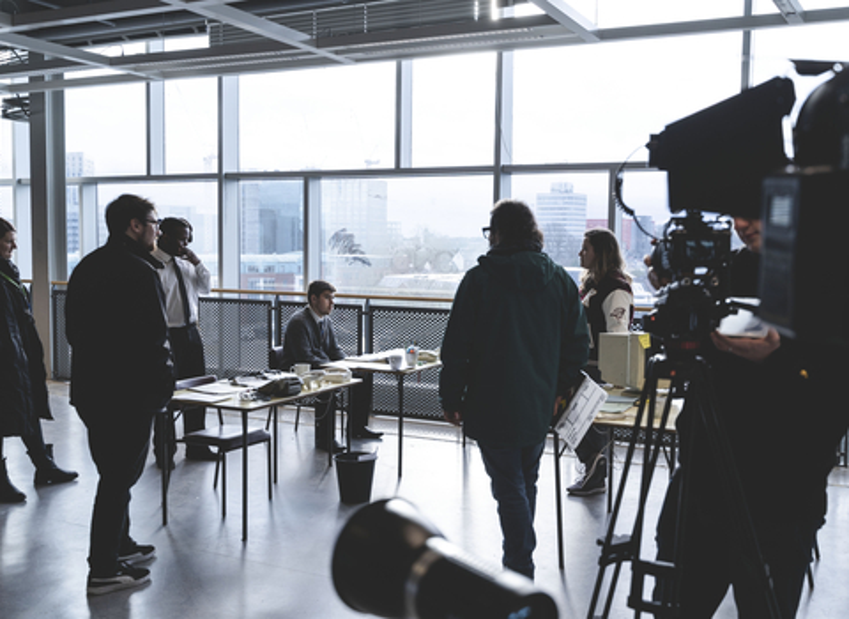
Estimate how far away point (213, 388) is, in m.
4.29
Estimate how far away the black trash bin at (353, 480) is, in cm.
432.4
